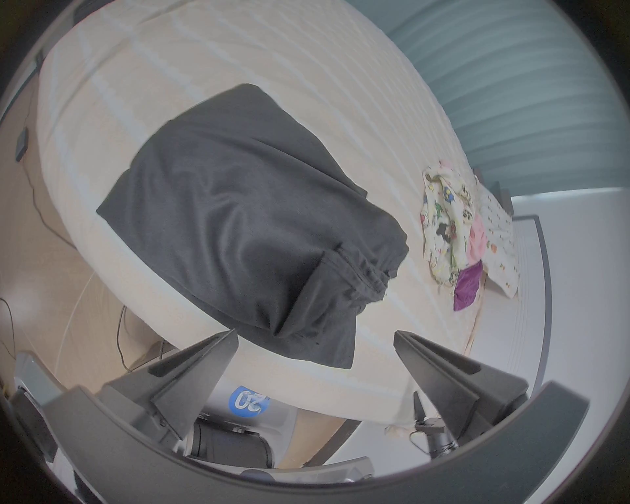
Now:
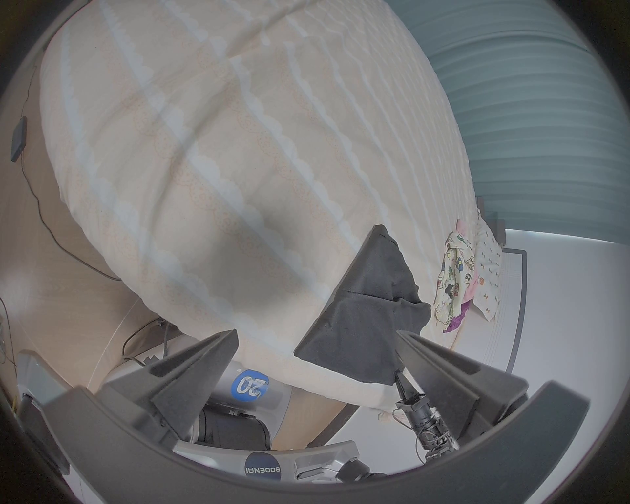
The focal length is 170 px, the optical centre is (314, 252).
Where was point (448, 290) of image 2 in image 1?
[441, 232]
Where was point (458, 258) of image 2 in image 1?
[445, 188]
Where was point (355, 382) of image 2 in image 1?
[244, 343]
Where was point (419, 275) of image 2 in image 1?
[371, 184]
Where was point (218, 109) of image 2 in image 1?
out of view
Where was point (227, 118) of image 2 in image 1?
out of view
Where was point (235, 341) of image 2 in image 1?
on the gripper
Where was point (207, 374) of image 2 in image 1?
on the gripper
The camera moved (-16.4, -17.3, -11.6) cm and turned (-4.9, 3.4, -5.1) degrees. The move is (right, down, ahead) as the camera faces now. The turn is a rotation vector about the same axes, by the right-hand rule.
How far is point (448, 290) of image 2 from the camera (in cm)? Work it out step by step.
Same point in image 1: (441, 232)
Lens distortion: too large to triangulate
Depth ≈ 45.5 cm
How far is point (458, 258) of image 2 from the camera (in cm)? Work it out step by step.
Same point in image 1: (445, 188)
Lens distortion: too large to triangulate
Depth ≈ 44.8 cm
